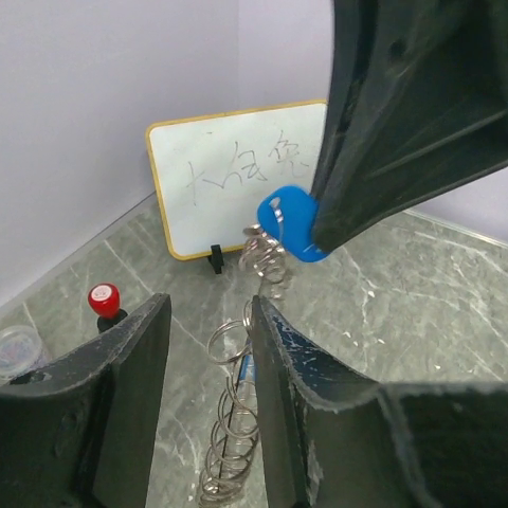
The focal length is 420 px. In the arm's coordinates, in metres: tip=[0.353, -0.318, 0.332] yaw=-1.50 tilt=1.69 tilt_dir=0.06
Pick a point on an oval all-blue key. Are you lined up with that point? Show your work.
Oval all-blue key: at (297, 206)
Going straight down, the gripper lands: below the image
Gap right in the image ≈ 0.027 m
Gap up in the image ≈ 0.036 m
Image right, in the arm's axes = (cos(yaw), sin(yaw)) = (cos(-1.50), sin(-1.50)) = (0.071, -0.997)
Image up, in the arm's axes = (-sin(yaw), cos(yaw)) = (0.997, 0.071)
Move = gap right × image right + gap up × image up = 0.027 × (0.071, -0.997) + 0.036 × (0.997, 0.071) = (0.038, -0.024) m
Goal = tip + move = (0.353, -0.318) + (0.038, -0.024) = (0.391, -0.342) m
Distance to move = √(0.038² + (-0.024)²) = 0.045 m
Lined up (within 0.02 m)? 0.045 ≥ 0.02, so no
